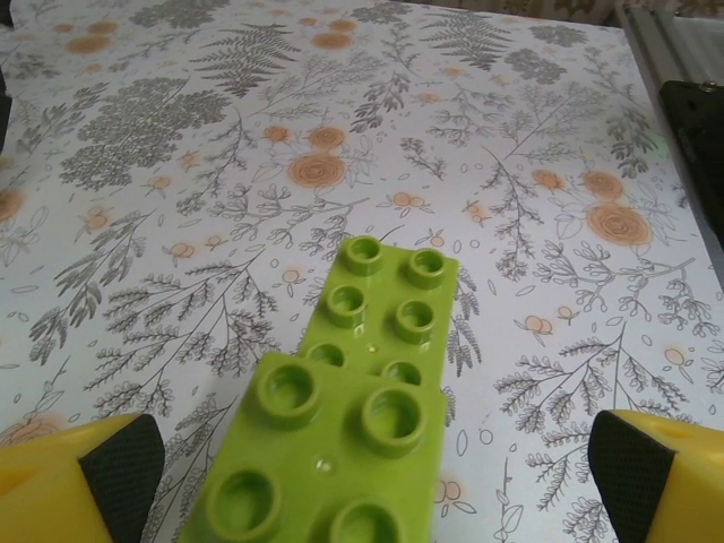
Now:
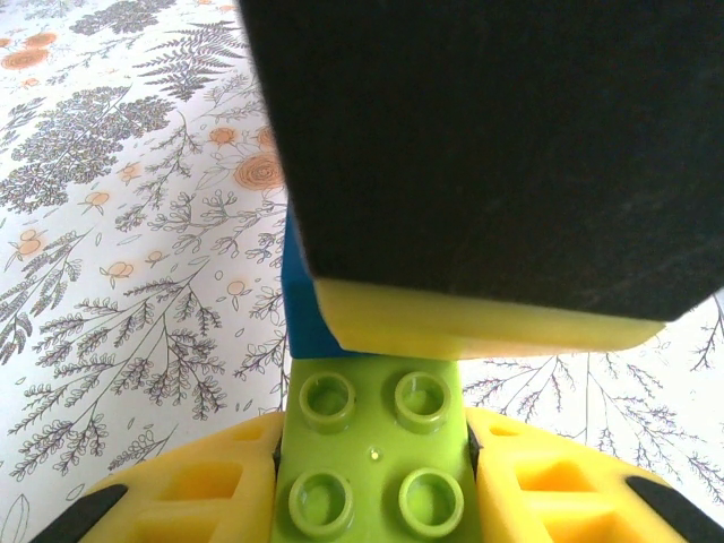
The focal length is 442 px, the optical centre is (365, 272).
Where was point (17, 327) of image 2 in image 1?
[88, 294]
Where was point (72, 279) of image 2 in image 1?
[138, 255]
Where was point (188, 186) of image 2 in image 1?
[244, 178]
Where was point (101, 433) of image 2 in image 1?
[167, 397]
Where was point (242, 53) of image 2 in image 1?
[294, 57]
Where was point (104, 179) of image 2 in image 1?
[165, 164]
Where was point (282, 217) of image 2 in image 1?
[333, 215]
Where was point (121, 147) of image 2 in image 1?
[180, 136]
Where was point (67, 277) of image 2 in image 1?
[132, 253]
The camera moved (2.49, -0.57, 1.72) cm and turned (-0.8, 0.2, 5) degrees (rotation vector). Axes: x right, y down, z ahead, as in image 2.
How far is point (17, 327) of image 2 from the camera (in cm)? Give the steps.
Same point in image 1: (88, 294)
Lens distortion: small
Corrected for the turn = (88, 294) rotated by (0.8, -0.2, -5) degrees = (89, 312)
Parallax in x = 89 - 17 = 72 px
Pixels from centre = 89 - 365 = -276 px
Depth = (focal length × move right - pixels from centre × move ahead) / parallax = (442 × 2.49 - (-276) × 1.72) / 72 = (1100.58 - (-474.72)) / 72 = 1575.3 / 72 = 21.9 cm
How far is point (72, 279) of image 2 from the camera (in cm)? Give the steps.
Same point in image 1: (138, 255)
Lens distortion: small
Corrected for the turn = (138, 255) rotated by (0.8, -0.2, -5) degrees = (135, 269)
Parallax in x = 135 - 72 = 63 px
Pixels from centre = 135 - 365 = -230 px
Depth = (focal length × move right - pixels from centre × move ahead) / parallax = (442 × 2.49 - (-230) × 1.72) / 63 = (1100.58 - (-395.6)) / 63 = 1496.18 / 63 = 23.7 cm
